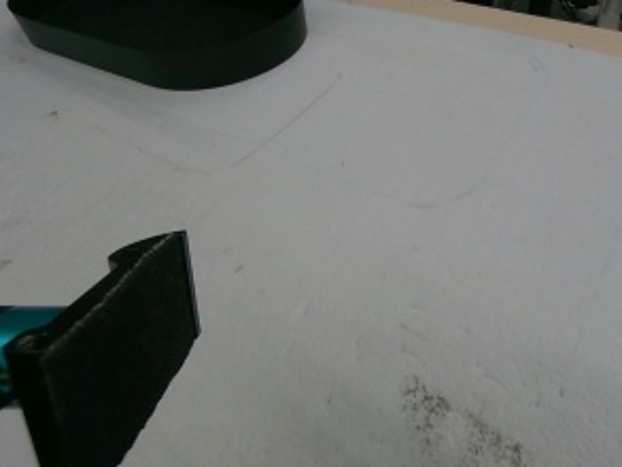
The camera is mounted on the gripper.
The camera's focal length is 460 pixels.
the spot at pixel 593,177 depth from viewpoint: 22.9 cm
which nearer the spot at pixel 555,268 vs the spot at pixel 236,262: The spot at pixel 555,268
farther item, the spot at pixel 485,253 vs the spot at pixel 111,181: The spot at pixel 111,181
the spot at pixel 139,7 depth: 46.9 cm
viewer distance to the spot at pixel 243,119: 31.3 cm
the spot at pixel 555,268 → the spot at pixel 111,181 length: 25.0 cm
